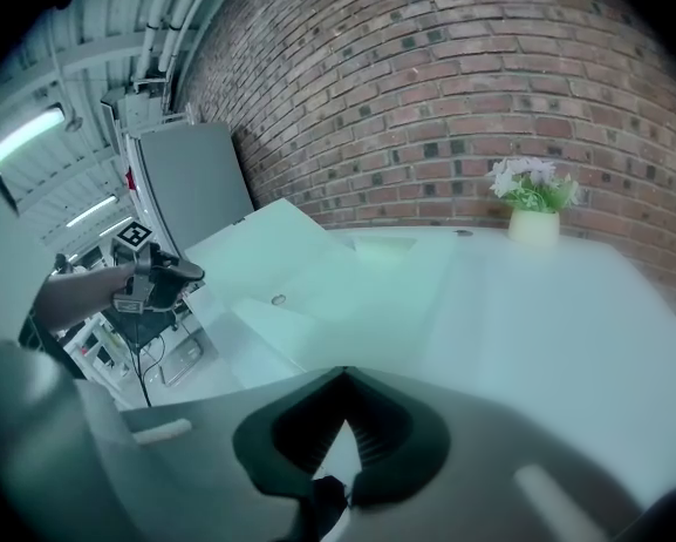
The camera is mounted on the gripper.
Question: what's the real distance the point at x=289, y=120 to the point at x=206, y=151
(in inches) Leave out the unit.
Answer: 19.8

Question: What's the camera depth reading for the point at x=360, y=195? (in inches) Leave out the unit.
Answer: 25.7

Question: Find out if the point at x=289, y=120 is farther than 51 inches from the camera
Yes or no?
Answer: No

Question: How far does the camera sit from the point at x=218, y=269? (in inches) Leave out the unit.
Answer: 13.8

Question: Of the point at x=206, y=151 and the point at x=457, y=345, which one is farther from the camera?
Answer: point at x=206, y=151

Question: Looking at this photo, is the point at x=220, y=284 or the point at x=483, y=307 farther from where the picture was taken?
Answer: point at x=220, y=284

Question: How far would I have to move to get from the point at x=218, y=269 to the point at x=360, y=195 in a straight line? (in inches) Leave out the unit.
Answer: 21.4

